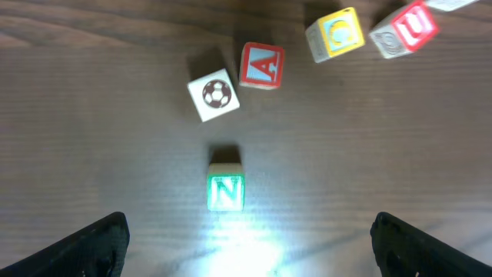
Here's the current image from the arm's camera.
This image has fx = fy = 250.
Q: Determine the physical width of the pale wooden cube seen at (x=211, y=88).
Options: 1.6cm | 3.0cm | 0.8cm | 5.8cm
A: 3.0cm
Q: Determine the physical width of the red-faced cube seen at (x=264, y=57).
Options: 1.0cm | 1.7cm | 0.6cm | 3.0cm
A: 3.0cm
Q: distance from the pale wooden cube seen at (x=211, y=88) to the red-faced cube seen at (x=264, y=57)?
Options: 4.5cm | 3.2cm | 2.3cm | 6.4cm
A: 4.5cm
